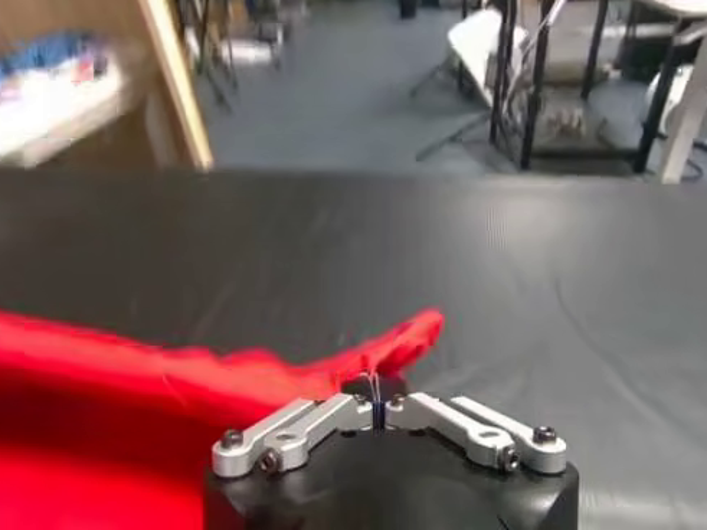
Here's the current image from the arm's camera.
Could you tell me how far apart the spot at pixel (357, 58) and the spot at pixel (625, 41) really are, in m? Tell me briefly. About 2.01 metres, straight-line.
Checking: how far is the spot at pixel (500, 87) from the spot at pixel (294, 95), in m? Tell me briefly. Roughly 1.77 metres in a straight line.
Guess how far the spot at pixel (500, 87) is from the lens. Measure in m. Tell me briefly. Somewhere near 2.05 metres.
